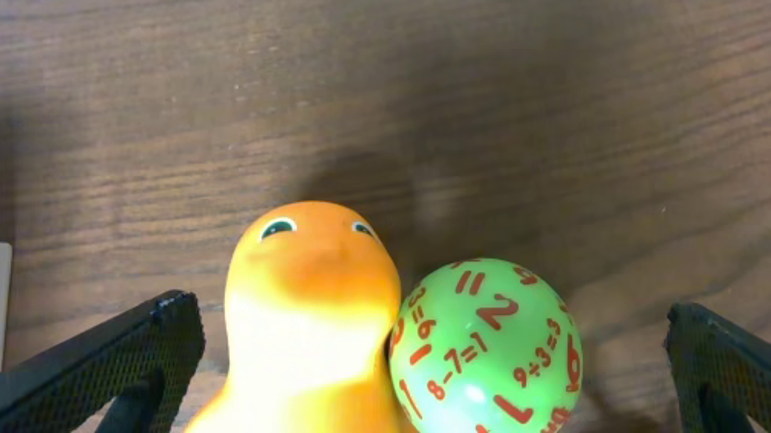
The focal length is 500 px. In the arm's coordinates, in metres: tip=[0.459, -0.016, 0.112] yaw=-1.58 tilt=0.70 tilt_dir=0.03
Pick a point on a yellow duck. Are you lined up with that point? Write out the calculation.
Yellow duck: pixel (314, 282)
Where the gripper would land, going straight down: (436, 320)
Offset right in the picture ≈ -0.038 m
Offset up in the picture ≈ 0.012 m
Picture right, in the arm's axes = (cos(yaw), sin(yaw)) = (cos(-1.58), sin(-1.58)) = (-0.009, -1.000)
Picture up, in the arm's axes = (-sin(yaw), cos(yaw)) = (1.000, -0.009)
Move = offset right × picture right + offset up × picture up = -0.038 × (-0.009, -1.000) + 0.012 × (1.000, -0.009) = (0.012, 0.038) m
New position = tip + move = (0.459, -0.016) + (0.012, 0.038) = (0.471, 0.022) m
Length of the move = √(0.012² + 0.038²) = 0.040 m
Lined up (within 0.02 m)? 0.040 ≥ 0.02, so no
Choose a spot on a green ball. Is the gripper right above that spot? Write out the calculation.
Green ball: pixel (487, 364)
Where the gripper would land, going straight down: (436, 320)
Offset right in the picture ≈ 0.015 m
Offset up in the picture ≈ -0.012 m
Picture right, in the arm's axes = (cos(yaw), sin(yaw)) = (cos(-1.58), sin(-1.58)) = (-0.009, -1.000)
Picture up, in the arm's axes = (-sin(yaw), cos(yaw)) = (1.000, -0.009)
Move = offset right × picture right + offset up × picture up = 0.015 × (-0.009, -1.000) + (-0.012) × (1.000, -0.009) = (-0.012, -0.015) m
New position = tip + move = (0.459, -0.016) + (-0.012, -0.015) = (0.447, -0.031) m
Length of the move = √((-0.012)² + (-0.015)²) = 0.019 m
Lined up (within 0.02 m)? 0.019 < 0.02, so yes
